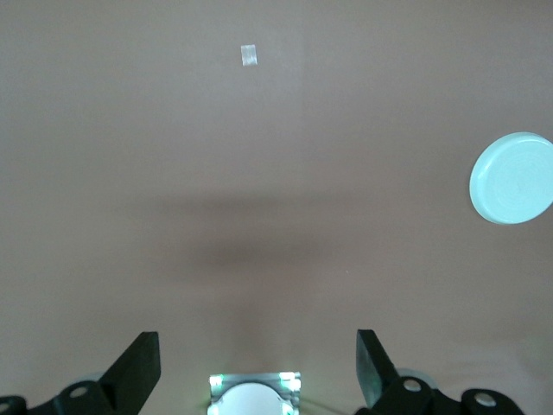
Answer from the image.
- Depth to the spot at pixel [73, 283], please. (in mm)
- Depth: 647 mm.
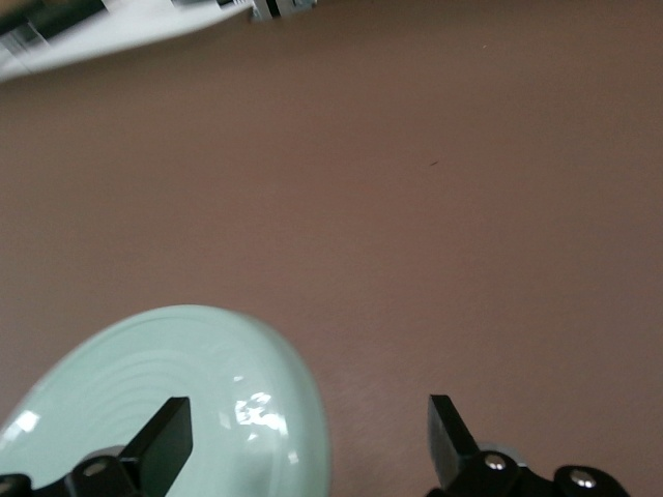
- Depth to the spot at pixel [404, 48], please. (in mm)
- Depth: 356 mm.
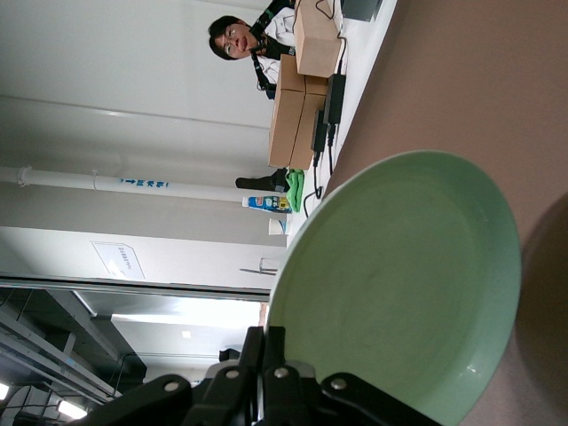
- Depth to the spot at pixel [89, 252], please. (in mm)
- Depth: 2840 mm.
